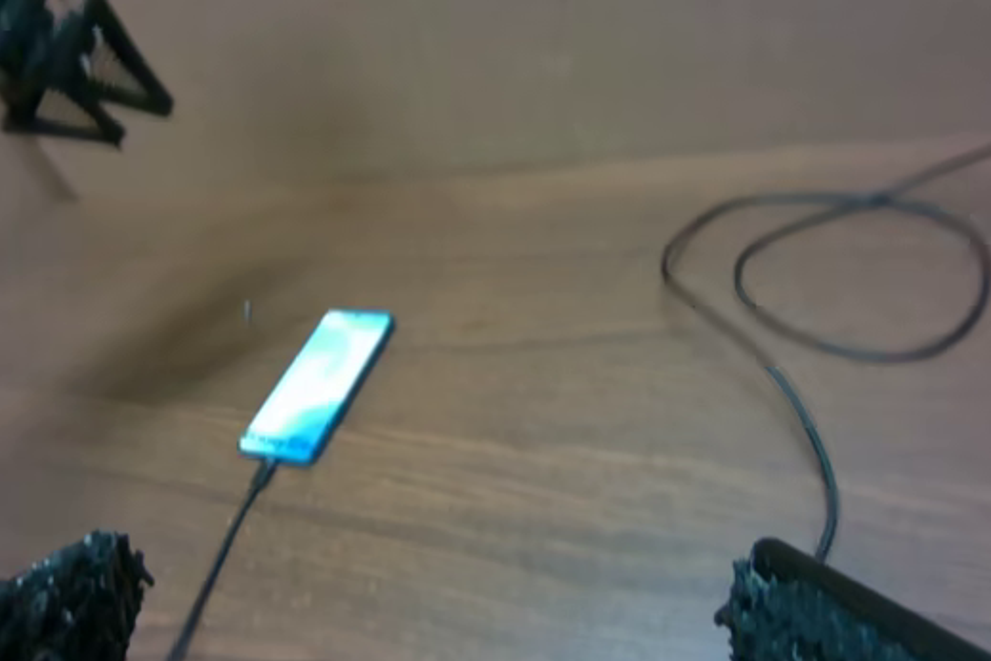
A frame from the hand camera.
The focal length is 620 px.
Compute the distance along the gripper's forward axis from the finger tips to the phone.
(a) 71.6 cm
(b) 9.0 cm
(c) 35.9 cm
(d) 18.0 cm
c
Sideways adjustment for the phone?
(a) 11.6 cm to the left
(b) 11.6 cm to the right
a
